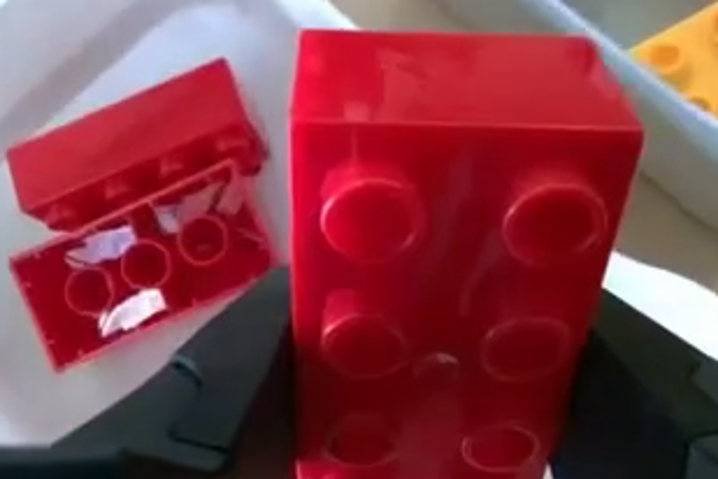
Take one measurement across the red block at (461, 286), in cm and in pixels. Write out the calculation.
Physical span ≈ 3.1 cm
Edge pixels: (294, 283), (598, 290)
Apparent span = √((598 - 294)² + (290 - 283)²) = 304 px
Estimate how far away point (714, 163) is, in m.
0.165
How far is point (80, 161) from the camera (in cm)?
19.6
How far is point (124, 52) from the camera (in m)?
0.236
